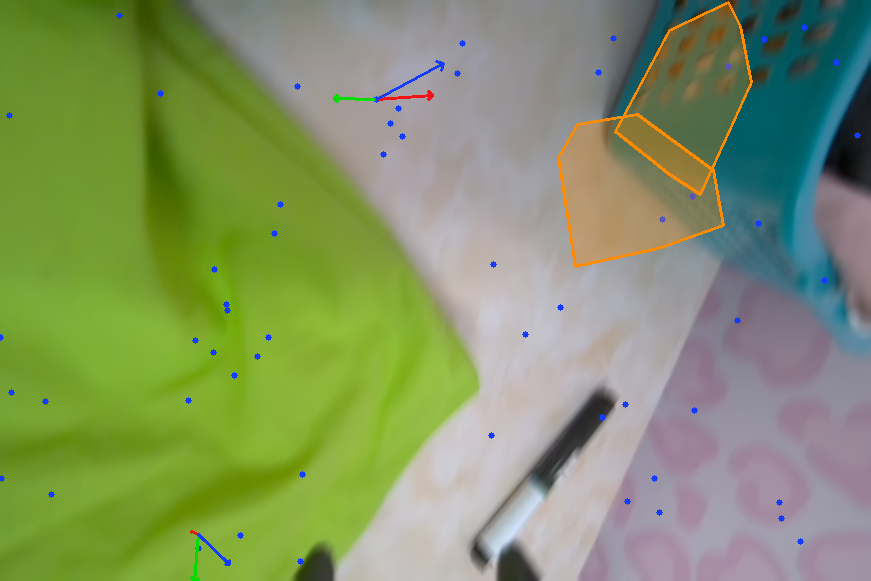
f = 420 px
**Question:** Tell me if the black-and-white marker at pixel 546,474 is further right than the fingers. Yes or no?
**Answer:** Yes.

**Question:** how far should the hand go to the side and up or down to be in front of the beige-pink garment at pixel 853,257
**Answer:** Right: 17.8 centimeters; up: 3.6 centimeters.

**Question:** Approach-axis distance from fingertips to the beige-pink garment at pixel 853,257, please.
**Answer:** 9.9 centimeters.

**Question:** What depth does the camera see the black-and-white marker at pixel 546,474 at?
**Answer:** 29.6 centimeters.

